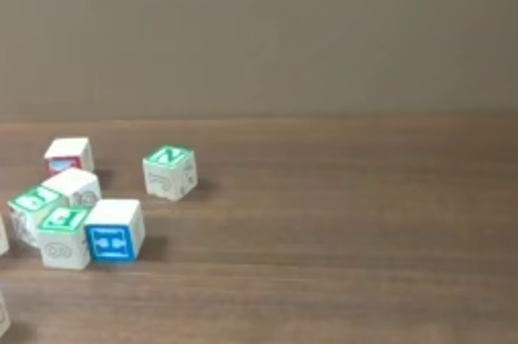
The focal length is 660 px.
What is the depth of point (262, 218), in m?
0.470
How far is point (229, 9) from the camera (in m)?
0.598
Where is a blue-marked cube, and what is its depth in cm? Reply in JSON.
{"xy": [117, 228], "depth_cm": 42.7}
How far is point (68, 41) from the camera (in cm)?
62.9
